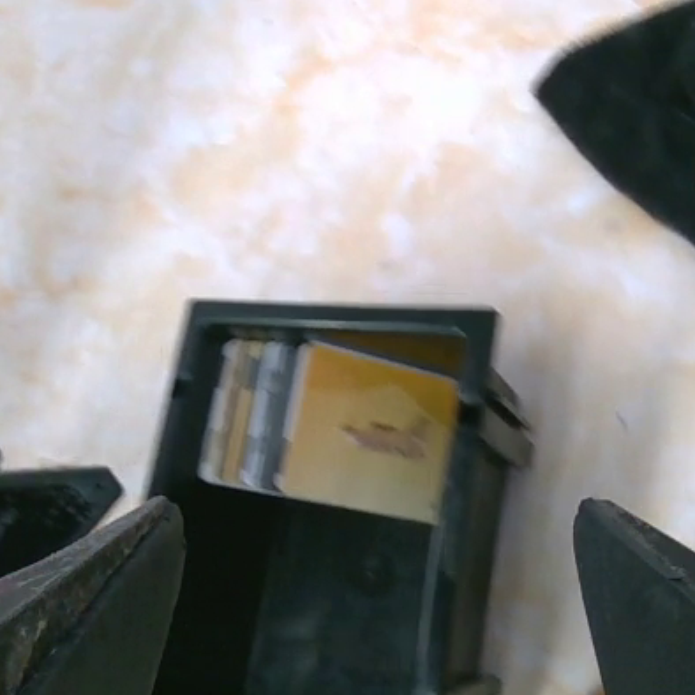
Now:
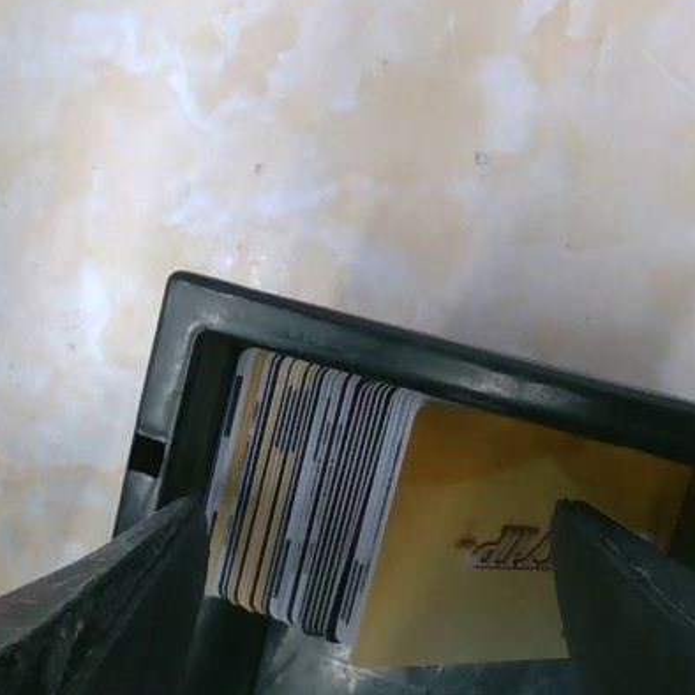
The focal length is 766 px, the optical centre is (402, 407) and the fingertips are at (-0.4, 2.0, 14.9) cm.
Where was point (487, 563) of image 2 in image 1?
[365, 445]
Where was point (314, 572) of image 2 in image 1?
[265, 453]
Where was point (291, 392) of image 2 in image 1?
[251, 358]
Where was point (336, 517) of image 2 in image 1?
[274, 419]
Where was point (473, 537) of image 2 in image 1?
[353, 426]
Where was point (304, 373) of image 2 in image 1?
[256, 346]
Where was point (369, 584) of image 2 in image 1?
[292, 452]
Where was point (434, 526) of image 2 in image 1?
[328, 416]
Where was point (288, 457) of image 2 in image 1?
[250, 393]
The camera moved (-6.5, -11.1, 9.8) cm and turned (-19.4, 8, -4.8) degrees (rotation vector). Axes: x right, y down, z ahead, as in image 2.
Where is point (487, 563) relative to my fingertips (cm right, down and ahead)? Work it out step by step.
In image 1: (365, 445)
Lens distortion: small
Without the rotation = (365, 445) rotated by (19.4, -8, 4.8) degrees = (260, 169)
Shift in y = 169 − 563 = -394 px
Pixels from centre = 169 − 407 = -238 px
Depth = (focal length × move down − pixels from centre × move ahead) / shift = (766 × (-11.1) − (-238) × 9.8) / (-394) = (-8502.6 − (-2332.4)) / (-394) = -6170.2 / (-394) = 15.7 cm
Right of the camera = (x − centre x) × depth / focal length = (487 − 402) × 15.7 / 766 = 1.7 cm
Down from the camera = (y − centre y) × depth / focal length = (563 − 407) × 15.7 / 766 = 3.2 cm
From the fingertips = (right, down, depth) − fingertips = (1.7, 3.2, 15.7) − (-0.4, 2.0, 14.9) = (2.1, 1.2, 0.8) cm
Between the fingers? maybe
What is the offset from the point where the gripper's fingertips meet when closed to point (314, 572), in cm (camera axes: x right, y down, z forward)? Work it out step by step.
In image 1: (265, 453)
Lens distortion: small
Without the rotation = (265, 453) rotated by (19.4, -8, 4.8) degrees = (150, 167)
Shift in y = 167 − 572 = -405 px
Pixels from centre = 167 − 407 = -240 px
Depth = (focal length × move down − pixels from centre × move ahead) / shift = (766 × (-11.1) − (-240) × 9.8) / (-405) = (-8502.6 − (-2352)) / (-405) = -6150.6 / (-405) = 15.2 cm
Right of the camera = (x − centre x) × depth / focal length = (314 − 402) × 15.2 / 766 = -1.7 cm
Down from the camera = (y − centre y) × depth / focal length = (572 − 407) × 15.2 / 766 = 3.3 cm
From the fingertips = (right, down, depth) − fingertips = (-1.7, 3.3, 15.2) − (-0.4, 2.0, 14.9) = (-1.3, 1.3, 0.3) cm
Between the fingers? maybe
